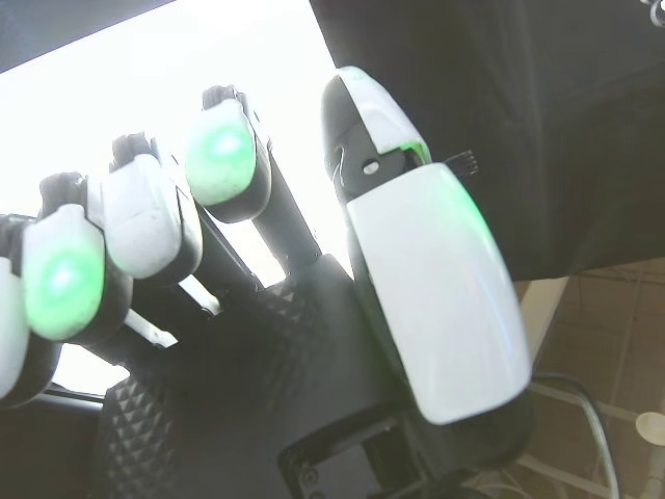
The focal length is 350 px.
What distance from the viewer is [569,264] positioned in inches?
37.11

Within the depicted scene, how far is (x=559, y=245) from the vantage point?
0.909 metres

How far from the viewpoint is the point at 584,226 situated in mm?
860

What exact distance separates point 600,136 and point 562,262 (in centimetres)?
34.7

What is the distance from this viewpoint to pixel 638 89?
2.166ft

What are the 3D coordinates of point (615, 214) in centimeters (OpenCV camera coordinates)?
(66.6, -16.1, 82.7)

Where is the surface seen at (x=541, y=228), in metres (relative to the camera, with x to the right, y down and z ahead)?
(0.509, -0.134, 0.884)

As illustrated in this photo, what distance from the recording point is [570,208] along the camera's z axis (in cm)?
83.4

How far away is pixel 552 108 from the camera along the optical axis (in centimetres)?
69.5

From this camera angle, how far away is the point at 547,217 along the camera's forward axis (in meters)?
0.861

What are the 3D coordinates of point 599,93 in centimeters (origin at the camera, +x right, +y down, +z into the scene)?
(50.9, -37.6, 67.2)

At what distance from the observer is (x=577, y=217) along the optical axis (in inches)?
33.44

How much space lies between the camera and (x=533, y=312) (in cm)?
217.9
